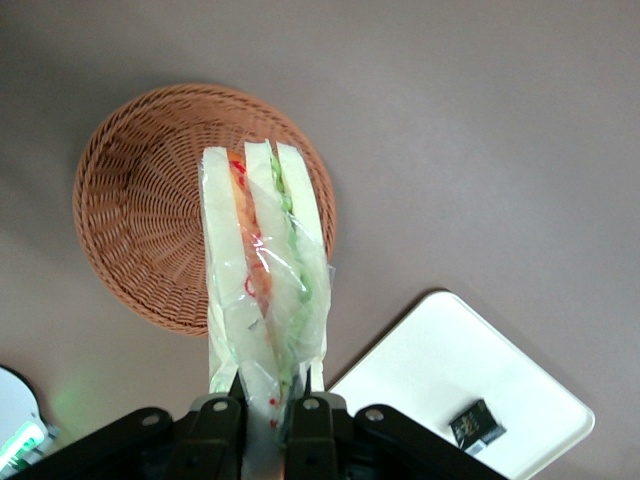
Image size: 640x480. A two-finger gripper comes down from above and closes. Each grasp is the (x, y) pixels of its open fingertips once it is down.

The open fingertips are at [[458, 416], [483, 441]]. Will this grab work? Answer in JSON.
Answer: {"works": true}

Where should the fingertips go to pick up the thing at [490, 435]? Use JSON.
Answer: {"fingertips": [[448, 437], [502, 412]]}

